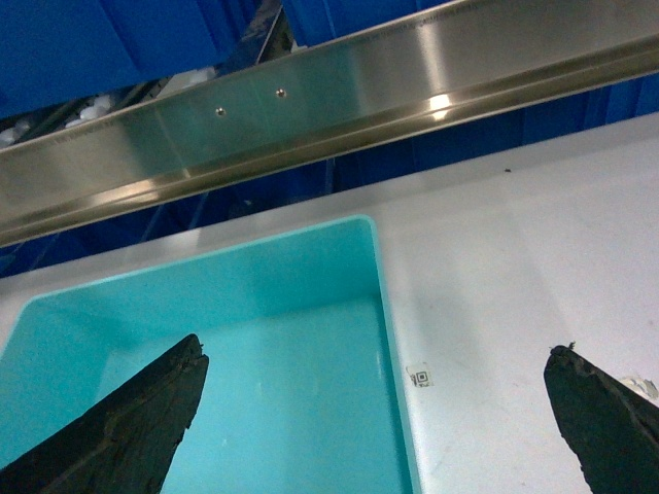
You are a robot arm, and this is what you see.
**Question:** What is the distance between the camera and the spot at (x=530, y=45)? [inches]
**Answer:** roughly 12.9 in

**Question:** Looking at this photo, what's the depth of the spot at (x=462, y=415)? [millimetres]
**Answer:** roughly 298 mm

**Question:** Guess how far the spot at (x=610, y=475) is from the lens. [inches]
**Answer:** roughly 3.2 in

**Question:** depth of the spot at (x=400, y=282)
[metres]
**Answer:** roughly 0.382 m

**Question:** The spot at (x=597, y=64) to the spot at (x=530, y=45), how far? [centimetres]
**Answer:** roughly 6.6 cm

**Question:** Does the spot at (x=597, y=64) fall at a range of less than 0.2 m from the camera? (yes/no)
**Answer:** no

